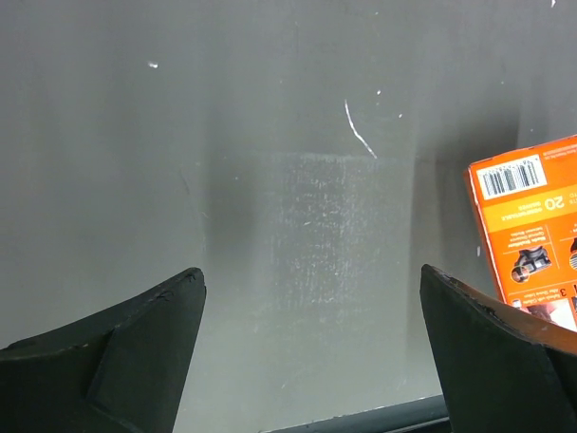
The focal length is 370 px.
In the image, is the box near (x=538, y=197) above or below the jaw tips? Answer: above
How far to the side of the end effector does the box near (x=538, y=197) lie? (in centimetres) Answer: right: 13.1 centimetres
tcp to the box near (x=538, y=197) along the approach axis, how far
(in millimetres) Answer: ~70 millimetres
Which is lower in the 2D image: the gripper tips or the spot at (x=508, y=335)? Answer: the spot at (x=508, y=335)
